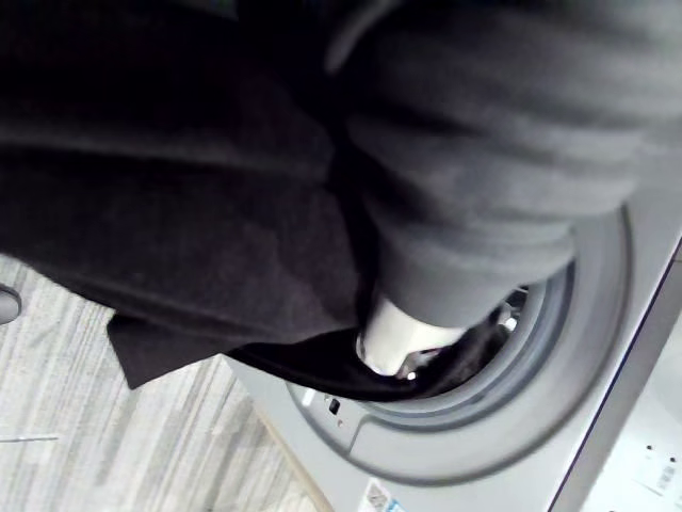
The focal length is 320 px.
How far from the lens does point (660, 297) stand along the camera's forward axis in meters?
0.215

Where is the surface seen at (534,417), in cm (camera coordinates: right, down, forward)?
(14.2, 11.6, 25.0)

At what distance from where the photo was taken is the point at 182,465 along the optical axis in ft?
2.629

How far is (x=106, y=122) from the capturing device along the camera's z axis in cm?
6.9

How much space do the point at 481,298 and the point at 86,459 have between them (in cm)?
89.4

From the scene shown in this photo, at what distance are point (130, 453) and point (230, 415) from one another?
0.716ft

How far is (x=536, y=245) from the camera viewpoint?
0.209ft

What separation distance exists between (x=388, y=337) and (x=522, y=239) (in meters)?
0.040

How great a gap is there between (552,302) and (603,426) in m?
0.090

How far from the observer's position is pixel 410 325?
8.0 cm

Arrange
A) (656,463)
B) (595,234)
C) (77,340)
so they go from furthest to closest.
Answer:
(77,340) → (595,234) → (656,463)

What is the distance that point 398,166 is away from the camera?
61mm

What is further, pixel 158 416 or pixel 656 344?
pixel 158 416

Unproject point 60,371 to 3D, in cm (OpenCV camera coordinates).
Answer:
(-51.4, 18.5, 56.6)

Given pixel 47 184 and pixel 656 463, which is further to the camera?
pixel 656 463

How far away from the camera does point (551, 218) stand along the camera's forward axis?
0.197ft

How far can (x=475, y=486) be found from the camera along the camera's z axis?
0.268m

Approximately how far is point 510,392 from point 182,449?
0.824 meters

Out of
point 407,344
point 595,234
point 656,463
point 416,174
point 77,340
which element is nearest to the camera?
point 416,174

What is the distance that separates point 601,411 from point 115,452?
0.868 metres

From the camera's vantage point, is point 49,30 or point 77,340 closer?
point 49,30

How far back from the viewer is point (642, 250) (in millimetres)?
228

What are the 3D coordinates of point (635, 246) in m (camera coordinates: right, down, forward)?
(0.203, -0.014, 0.231)
